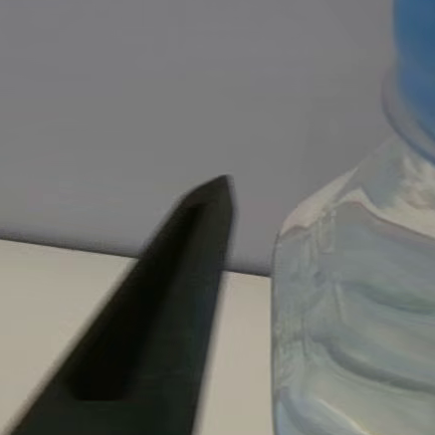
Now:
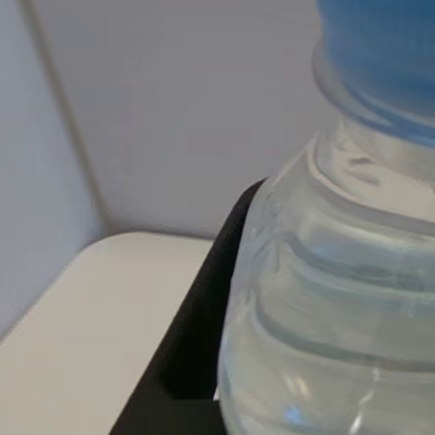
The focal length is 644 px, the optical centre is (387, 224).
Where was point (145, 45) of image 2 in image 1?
out of view
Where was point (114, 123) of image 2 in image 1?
out of view
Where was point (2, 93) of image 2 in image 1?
out of view
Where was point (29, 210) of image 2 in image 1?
out of view
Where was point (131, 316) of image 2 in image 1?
out of view
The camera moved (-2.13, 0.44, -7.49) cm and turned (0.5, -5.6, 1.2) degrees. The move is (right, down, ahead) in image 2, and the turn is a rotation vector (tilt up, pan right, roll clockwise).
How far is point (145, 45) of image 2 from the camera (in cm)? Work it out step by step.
In image 1: out of view, so can't triangulate
Depth by eye: about 29.4 cm
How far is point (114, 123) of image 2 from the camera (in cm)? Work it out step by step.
In image 1: out of view, so can't triangulate
Depth by eye: about 32.5 cm
